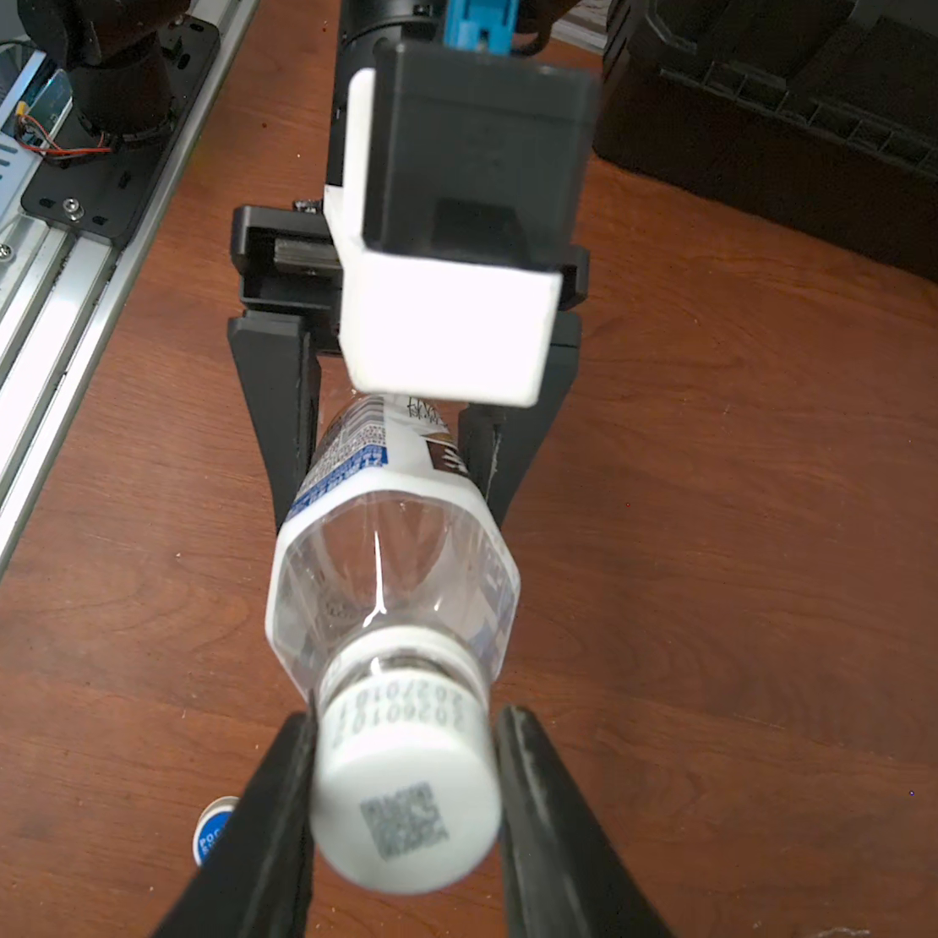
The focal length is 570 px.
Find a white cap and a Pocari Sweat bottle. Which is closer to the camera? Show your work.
White cap: at (404, 781), depth ≈ 7.9 cm
Pocari Sweat bottle: at (393, 594), depth ≈ 10.2 cm
Depths: 7.9 < 10.2
Answer: white cap
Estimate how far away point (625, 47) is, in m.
0.448
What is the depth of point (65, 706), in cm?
30.6
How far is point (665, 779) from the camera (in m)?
0.352
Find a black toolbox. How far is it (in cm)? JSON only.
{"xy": [900, 87], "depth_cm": 38.4}
